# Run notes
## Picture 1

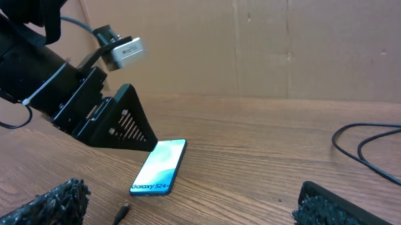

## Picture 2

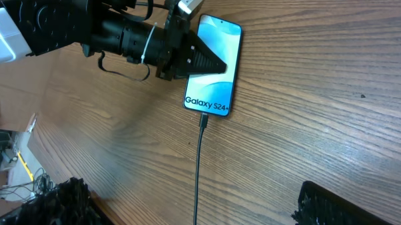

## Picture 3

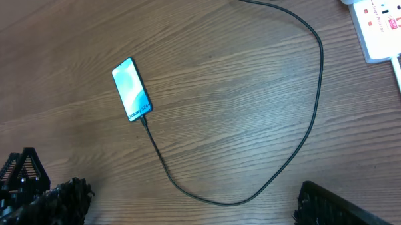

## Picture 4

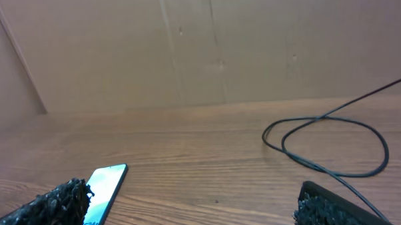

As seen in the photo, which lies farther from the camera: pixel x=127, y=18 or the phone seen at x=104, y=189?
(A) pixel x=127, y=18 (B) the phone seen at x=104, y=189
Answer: (A)
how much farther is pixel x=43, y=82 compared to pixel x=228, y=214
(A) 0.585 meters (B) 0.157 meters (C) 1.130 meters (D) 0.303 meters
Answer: (A)
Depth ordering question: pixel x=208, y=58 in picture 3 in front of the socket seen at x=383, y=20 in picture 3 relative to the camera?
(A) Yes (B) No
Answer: (B)
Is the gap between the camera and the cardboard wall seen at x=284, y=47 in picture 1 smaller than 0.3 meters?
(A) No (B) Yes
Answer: (A)
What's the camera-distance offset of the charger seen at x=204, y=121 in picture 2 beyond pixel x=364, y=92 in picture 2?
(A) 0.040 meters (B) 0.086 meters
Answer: (B)
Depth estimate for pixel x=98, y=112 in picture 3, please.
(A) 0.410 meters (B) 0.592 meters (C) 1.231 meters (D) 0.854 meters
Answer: (B)
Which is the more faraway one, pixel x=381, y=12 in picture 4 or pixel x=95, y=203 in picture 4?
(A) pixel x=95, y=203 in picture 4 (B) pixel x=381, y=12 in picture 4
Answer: (B)
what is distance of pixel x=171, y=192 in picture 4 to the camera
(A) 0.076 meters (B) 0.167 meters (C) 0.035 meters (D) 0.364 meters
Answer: (D)
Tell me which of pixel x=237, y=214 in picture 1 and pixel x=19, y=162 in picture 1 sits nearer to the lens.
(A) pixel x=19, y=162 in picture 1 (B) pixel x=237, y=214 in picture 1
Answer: (B)
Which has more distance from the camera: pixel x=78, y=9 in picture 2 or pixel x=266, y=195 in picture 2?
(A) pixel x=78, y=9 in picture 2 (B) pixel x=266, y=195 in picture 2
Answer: (B)
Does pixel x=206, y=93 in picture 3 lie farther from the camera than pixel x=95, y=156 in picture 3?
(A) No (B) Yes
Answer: (A)
